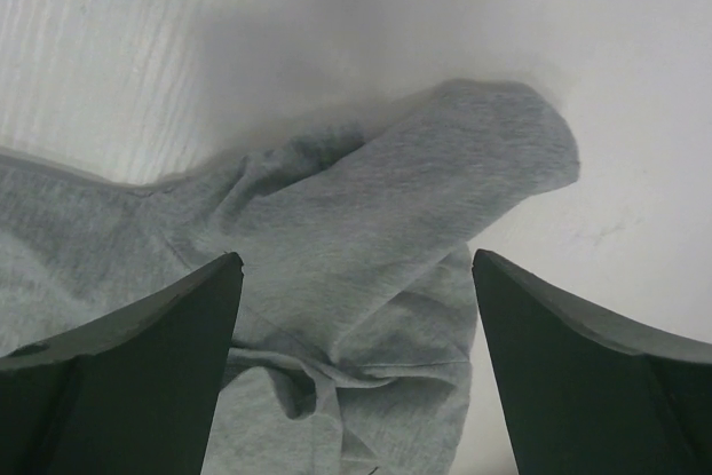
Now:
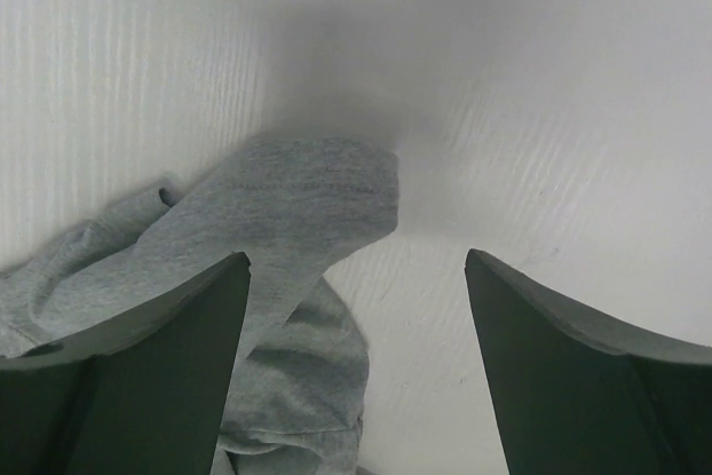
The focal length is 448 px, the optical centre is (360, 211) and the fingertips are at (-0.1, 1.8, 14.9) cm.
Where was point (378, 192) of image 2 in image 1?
[568, 149]
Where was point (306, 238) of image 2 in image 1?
[517, 179]
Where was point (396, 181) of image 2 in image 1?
[576, 141]
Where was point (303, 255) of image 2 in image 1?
[509, 194]
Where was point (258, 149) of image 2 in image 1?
[466, 96]
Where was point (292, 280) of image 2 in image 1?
[485, 217]
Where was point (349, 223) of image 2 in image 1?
[551, 171]
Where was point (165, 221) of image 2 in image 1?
[376, 150]
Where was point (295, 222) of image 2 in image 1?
[512, 164]
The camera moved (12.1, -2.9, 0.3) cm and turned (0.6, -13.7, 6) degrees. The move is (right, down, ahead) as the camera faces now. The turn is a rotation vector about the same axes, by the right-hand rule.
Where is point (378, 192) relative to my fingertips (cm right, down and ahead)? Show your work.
Match in image 1: (568, 149)
Lens distortion: small
Corrected for the turn = (568, 149) rotated by (-0.6, 13.7, -6) degrees = (708, 113)
Disparity in x = 708 - 378 = 330 px
Pixels from centre = 708 - 360 = 348 px
Depth = (focal length * move right - pixels from centre * move ahead) / disparity = (448 * 12.1 - 348 * 0.3) / 330 = (5420.8 - 104.4) / 330 = 5316.4 / 330 = 16.1 cm
Right of the camera = (x - centre x) * depth / focal length = (378 - 360) * 16.1 / 448 = 0.6 cm
Down from the camera = (y - centre y) * depth / focal length = (192 - 211) * 16.1 / 448 = -0.7 cm
Offset = (right, down, depth) - fingertips = (0.6, -0.7, 16.1) - (-0.1, 1.8, 14.9) = (0.7, -2.5, 1.2) cm
Would the fingertips close on that exact spot? no
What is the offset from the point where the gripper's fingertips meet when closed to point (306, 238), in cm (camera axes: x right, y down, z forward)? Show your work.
Match in image 1: (517, 179)
Lens distortion: small
Corrected for the turn = (517, 179) rotated by (-0.6, 13.7, -6) degrees = (646, 156)
Disparity in x = 646 - 306 = 340 px
Pixels from centre = 646 - 360 = 286 px
Depth = (focal length * move right - pixels from centre * move ahead) / disparity = (448 * 12.1 - 286 * 0.3) / 340 = (5420.8 - 85.8) / 340 = 5335 / 340 = 15.7 cm
Right of the camera = (x - centre x) * depth / focal length = (306 - 360) * 15.7 / 448 = -1.9 cm
Down from the camera = (y - centre y) * depth / focal length = (238 - 211) * 15.7 / 448 = 0.9 cm
Offset = (right, down, depth) - fingertips = (-1.9, 0.9, 15.7) - (-0.1, 1.8, 14.9) = (-1.8, -0.9, 0.8) cm
Would the fingertips close on that exact spot? maybe
